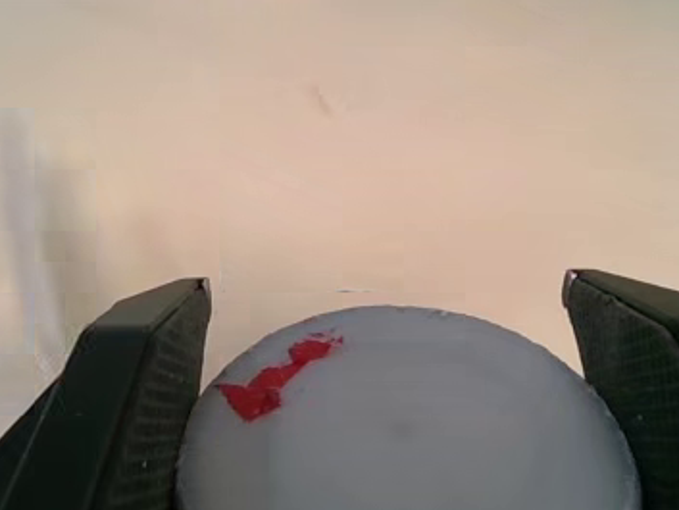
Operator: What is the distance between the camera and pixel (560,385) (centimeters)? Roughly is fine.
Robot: approx. 8 cm
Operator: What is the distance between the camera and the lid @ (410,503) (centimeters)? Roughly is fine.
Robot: approx. 7 cm
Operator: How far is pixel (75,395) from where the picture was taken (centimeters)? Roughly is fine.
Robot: approx. 7 cm
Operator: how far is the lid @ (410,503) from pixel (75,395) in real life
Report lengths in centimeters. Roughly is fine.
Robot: approx. 3 cm
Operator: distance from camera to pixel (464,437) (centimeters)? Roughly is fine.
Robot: approx. 8 cm
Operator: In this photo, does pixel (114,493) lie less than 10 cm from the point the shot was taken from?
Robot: yes
